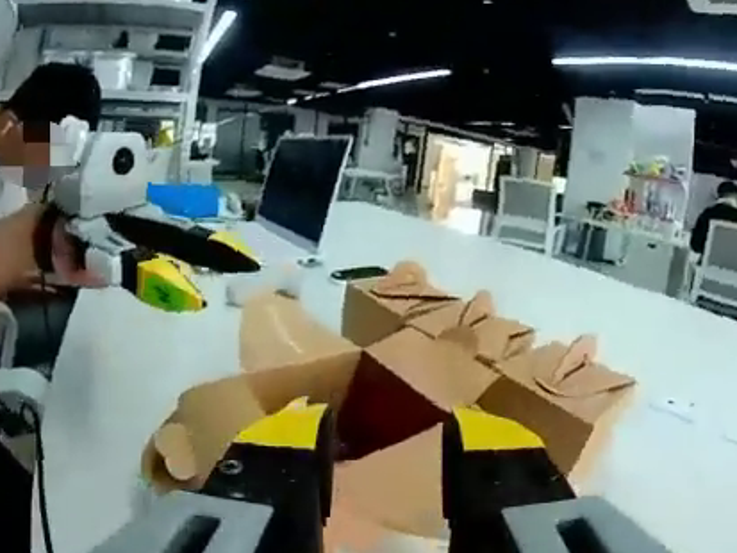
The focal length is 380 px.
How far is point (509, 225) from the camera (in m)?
2.679
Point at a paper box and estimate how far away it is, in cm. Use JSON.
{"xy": [382, 304], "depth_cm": 36.9}
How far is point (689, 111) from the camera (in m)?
2.792
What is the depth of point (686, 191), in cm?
278.6
